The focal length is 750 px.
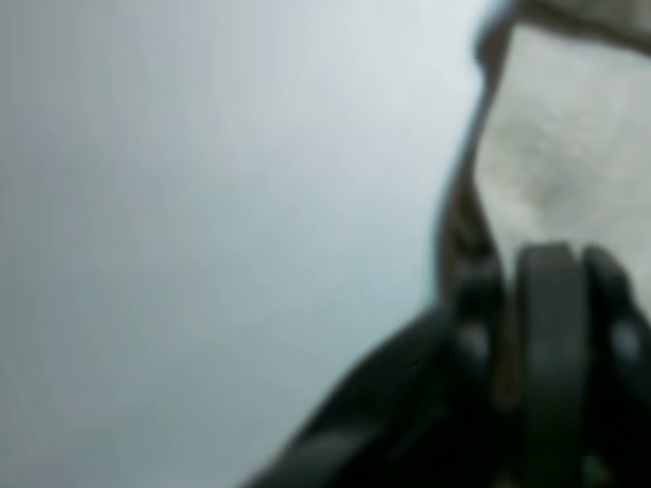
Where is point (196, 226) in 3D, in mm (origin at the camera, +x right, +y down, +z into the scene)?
(-20, -2, 137)

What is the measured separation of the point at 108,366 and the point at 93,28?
56 mm

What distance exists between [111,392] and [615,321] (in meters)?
0.083

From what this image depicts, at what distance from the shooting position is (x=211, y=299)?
0.445ft

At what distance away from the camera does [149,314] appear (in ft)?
0.443

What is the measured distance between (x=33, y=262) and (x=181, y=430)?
0.035 meters

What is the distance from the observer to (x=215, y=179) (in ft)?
0.455

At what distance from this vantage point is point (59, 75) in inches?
5.56

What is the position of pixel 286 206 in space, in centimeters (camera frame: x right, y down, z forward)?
(-0.6, -0.6, 13.8)

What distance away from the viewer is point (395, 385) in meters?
0.088

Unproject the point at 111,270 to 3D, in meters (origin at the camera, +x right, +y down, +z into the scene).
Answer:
(-0.033, 0.005, 0.136)

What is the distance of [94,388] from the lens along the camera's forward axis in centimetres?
13.3

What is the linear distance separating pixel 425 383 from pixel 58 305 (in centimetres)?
7.0

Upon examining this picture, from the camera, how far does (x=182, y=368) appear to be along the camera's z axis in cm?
13.4

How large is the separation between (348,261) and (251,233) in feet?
0.055

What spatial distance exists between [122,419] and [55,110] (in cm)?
5.1

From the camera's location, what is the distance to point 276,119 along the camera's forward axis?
0.461ft

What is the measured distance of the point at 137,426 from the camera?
132 millimetres
